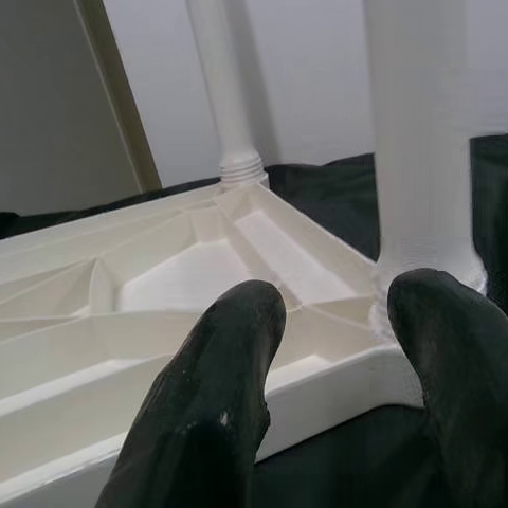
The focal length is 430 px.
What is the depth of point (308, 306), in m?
0.200
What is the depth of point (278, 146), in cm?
51.8
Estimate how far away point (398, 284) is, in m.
0.098
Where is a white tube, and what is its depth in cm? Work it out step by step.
Position in the image: (241, 164)
Opposite edges: (207, 93), (241, 87)
Size in the image = sqrt((241 - 207)**2 + (93 - 87)**2) = 35 px
True size ~ 3.9 cm
Distance = focal length * true size / size in the image = 430 * 3.9 / 35 = 47.9 cm
